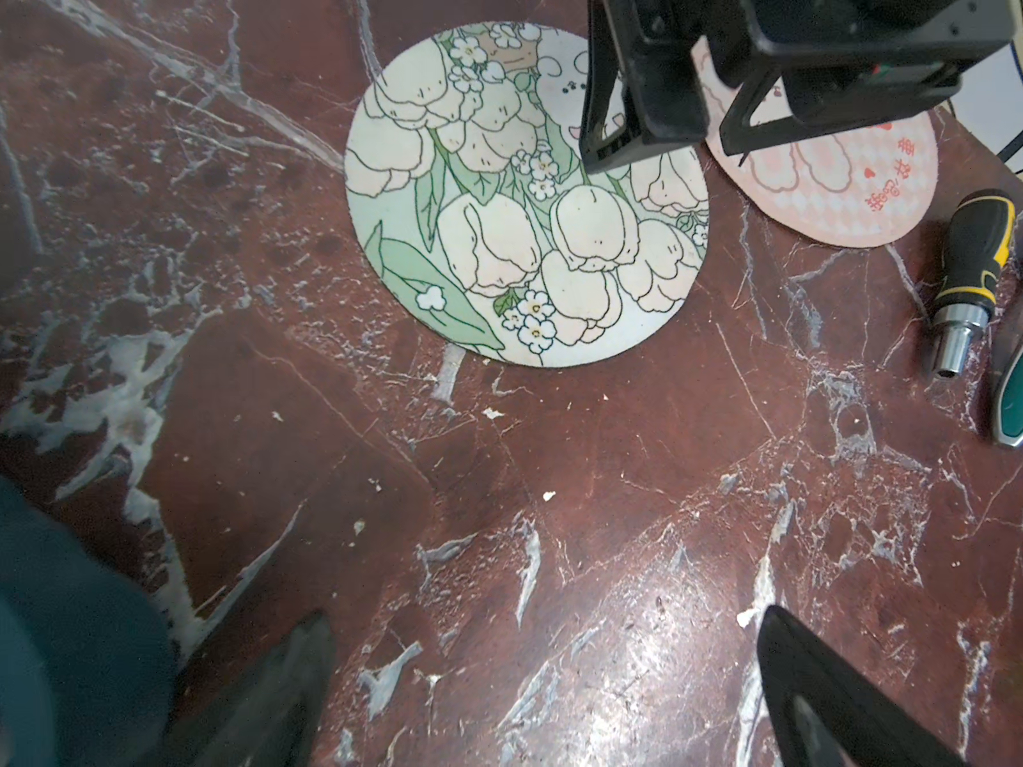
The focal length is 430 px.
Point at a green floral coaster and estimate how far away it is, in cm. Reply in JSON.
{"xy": [543, 262], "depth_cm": 20.4}
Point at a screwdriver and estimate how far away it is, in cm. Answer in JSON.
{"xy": [978, 232], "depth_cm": 24.4}
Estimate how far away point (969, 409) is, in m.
0.244
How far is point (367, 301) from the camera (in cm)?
18.4
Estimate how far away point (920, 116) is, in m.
0.290
